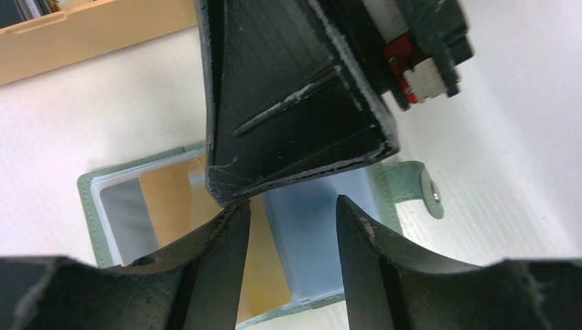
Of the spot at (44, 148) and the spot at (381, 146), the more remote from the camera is the spot at (44, 148).
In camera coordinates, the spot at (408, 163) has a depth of 0.159 m.
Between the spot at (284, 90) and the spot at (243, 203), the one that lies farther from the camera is the spot at (243, 203).
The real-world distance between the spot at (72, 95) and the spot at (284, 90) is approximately 0.147 m.
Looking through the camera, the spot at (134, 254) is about 0.143 m away.
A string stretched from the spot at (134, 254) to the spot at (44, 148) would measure 0.082 m.
